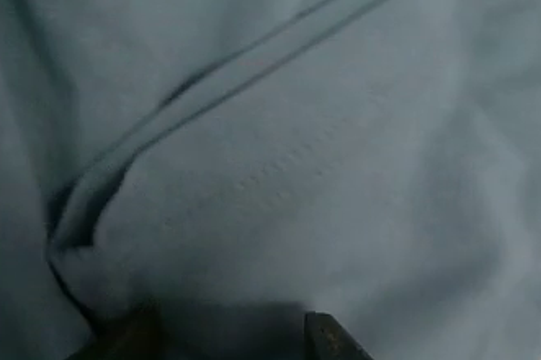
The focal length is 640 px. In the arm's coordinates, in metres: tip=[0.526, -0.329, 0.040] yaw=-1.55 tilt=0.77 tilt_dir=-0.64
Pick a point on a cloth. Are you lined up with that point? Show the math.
Cloth: at (236, 92)
Where the gripper would land if lowered vertically: (221, 322)
Gap right in the picture ≈ 0.006 m
Gap up in the picture ≈ 0.052 m
Picture right, in the arm's axes = (cos(yaw), sin(yaw)) = (cos(-1.55), sin(-1.55)) = (0.021, -1.000)
Picture up, in the arm's axes = (-sin(yaw), cos(yaw)) = (1.000, 0.021)
Move = gap right × picture right + gap up × picture up = 0.006 × (0.021, -1.000) + 0.052 × (1.000, 0.021) = (0.052, -0.005) m
Goal = tip + move = (0.526, -0.329) + (0.052, -0.005) = (0.578, -0.334) m
Distance to move = √(0.052² + (-0.005)²) = 0.052 m
Lined up (within 0.02 m)? 0.052 ≥ 0.02, so no
